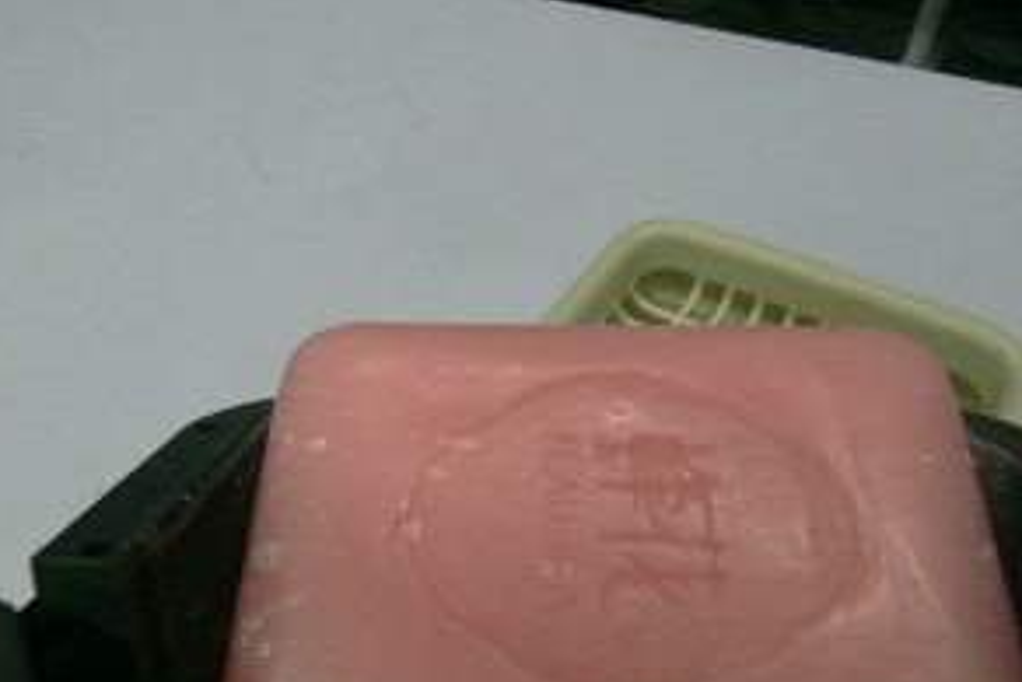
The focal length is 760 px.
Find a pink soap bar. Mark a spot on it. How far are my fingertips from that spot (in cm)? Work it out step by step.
Where the fingertips would meet: pixel (594, 460), depth ≈ 11.2 cm
Pink soap bar: pixel (624, 599), depth ≈ 6.8 cm
Forward = object depth - fingertip depth = 6.8 - 11.2 = -4.4 cm
Right of the fingertips ≈ -0.1 cm
Down from the fingertips ≈ 1.0 cm
Straight-line distance = √(forward² + right² + down²) = √((-4.4)² + (-0.1)² + 1.0²) = 4.5 cm
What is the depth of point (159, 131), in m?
0.35
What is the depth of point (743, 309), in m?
0.24
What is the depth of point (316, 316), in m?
0.27
